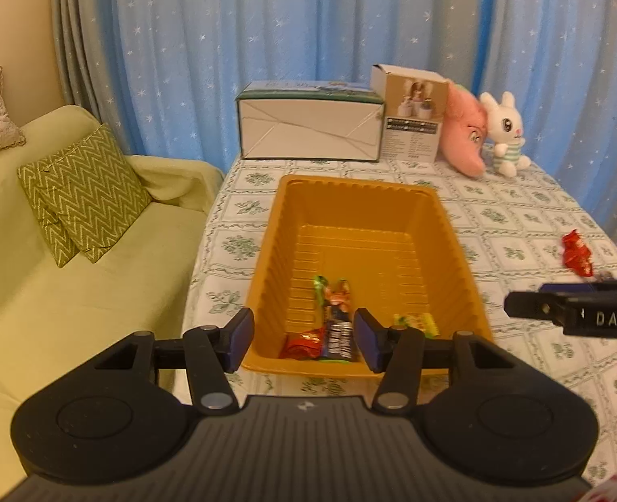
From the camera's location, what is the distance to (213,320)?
29.9 cm

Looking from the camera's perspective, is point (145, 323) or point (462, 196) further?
point (145, 323)

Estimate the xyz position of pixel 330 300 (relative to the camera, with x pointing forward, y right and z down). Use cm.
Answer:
(29.5, 2.1, 4.9)

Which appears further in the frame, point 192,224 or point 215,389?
point 192,224

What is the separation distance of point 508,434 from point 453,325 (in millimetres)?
249

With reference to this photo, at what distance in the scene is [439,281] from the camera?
1.024 ft

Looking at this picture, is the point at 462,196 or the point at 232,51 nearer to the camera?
the point at 462,196

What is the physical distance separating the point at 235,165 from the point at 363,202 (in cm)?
27.4

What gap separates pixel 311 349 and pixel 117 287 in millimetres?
733

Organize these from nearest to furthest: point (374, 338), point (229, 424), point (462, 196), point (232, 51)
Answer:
point (229, 424) < point (374, 338) < point (462, 196) < point (232, 51)

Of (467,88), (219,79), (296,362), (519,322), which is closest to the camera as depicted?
(296,362)

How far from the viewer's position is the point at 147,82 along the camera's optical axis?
2.898ft

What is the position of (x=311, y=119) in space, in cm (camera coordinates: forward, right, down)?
(51.6, 0.5, -24.0)

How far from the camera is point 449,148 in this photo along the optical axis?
562 mm

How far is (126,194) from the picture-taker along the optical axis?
0.918 meters

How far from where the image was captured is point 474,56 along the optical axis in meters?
0.579

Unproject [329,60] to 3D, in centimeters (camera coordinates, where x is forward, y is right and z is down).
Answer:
(77.4, 6.5, -57.1)

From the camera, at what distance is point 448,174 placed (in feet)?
1.813

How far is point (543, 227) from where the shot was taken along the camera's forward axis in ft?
1.421

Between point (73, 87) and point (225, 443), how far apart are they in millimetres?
1505

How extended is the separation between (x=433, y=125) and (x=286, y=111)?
29.4 cm

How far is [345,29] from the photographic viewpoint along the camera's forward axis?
68.7cm

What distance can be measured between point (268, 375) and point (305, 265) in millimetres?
147
